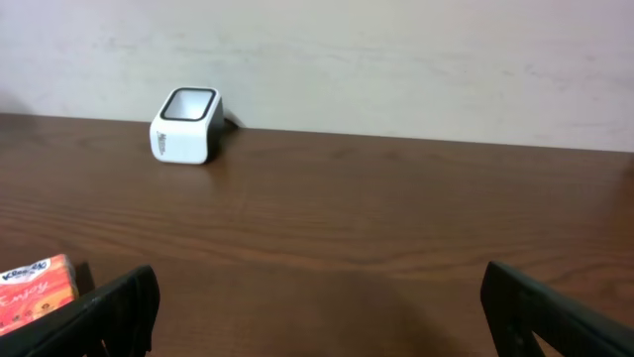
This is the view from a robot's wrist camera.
Input: How far are the gripper fingertips from the orange box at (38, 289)? Tell me briefly.
Output: Distance is 10.8 inches.
